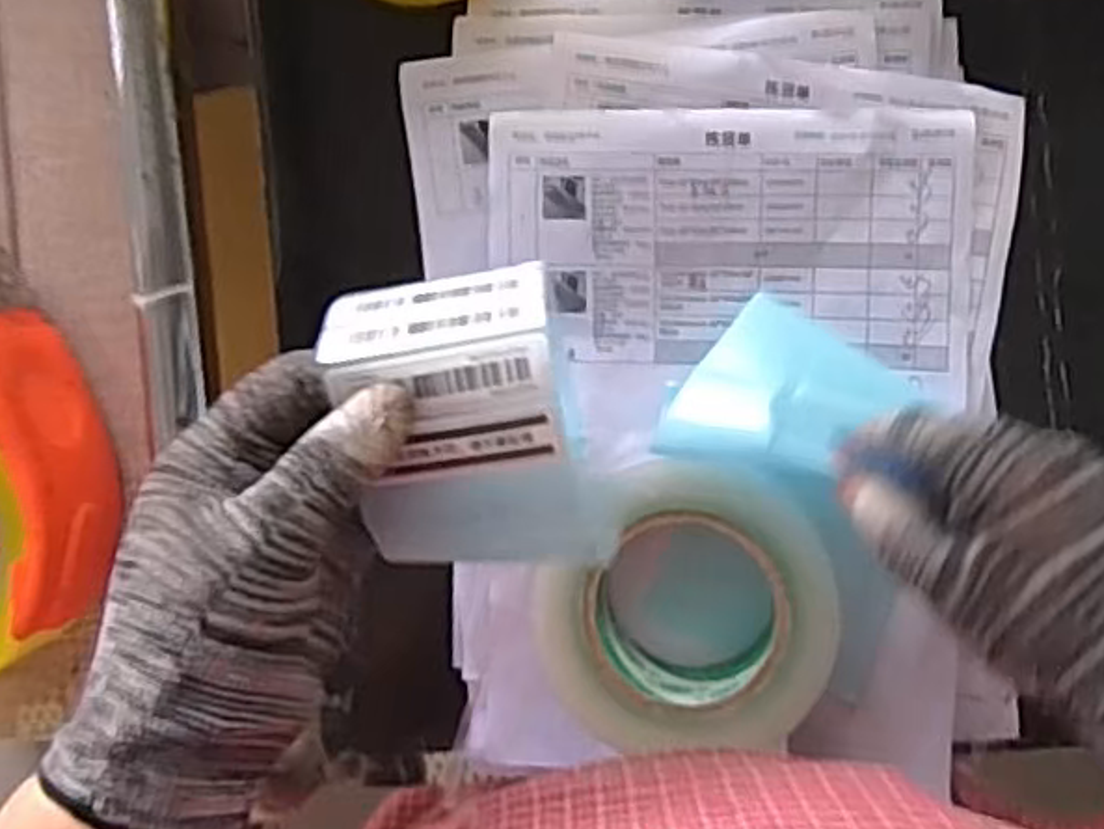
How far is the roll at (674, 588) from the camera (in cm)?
46.7
